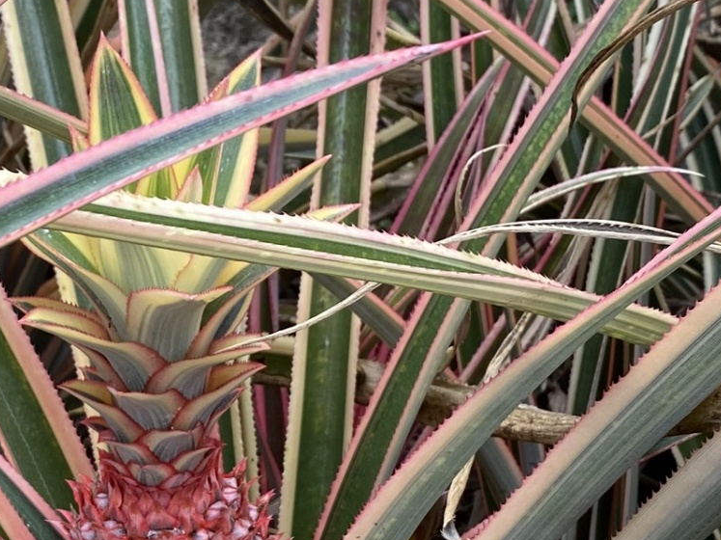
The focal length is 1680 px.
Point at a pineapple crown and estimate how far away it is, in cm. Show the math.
Position in the image: (159, 292)
Endpoints: (126, 63), (149, 481)
Size in the image = √((149 - 126)² + (481 - 63)²) = 419 px
True size ≈ 17.8 cm
Distance from the camera = focal length × true size / size in the image = 1680 × 17.8 / 419 = 71.4 cm
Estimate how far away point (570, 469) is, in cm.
70.6
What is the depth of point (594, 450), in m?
0.703
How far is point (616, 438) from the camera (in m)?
0.701
